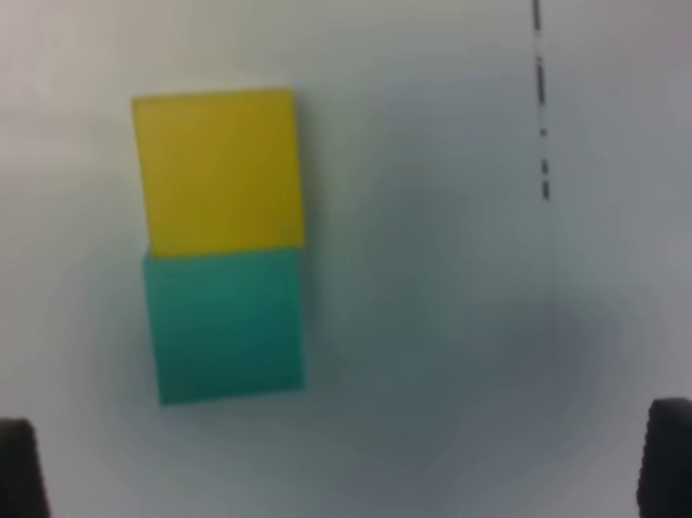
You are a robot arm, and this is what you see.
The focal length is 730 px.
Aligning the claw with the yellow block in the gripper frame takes 2.4 cm to the left and 2.7 cm up.
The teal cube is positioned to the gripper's left.
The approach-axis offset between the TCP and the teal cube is 8.0 cm.
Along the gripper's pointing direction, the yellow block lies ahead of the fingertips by 8.7 cm.
